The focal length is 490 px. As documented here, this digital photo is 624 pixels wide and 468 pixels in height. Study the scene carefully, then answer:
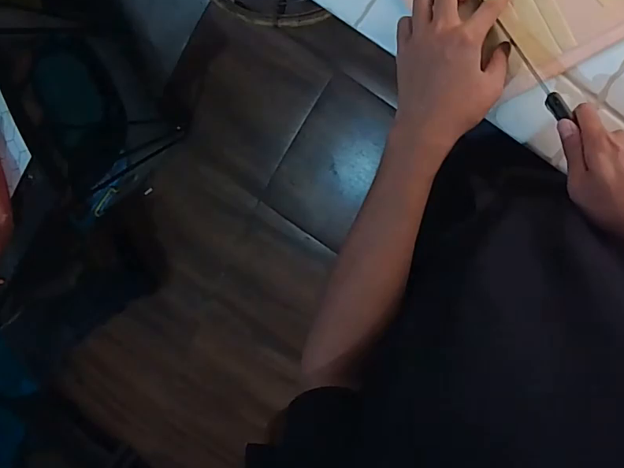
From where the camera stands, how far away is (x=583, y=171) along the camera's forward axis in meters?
0.356

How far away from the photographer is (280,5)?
37.79 inches

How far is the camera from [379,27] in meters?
0.458

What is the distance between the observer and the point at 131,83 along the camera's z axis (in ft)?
5.612

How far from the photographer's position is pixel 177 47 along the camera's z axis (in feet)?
5.099

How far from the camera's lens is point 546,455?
362 millimetres
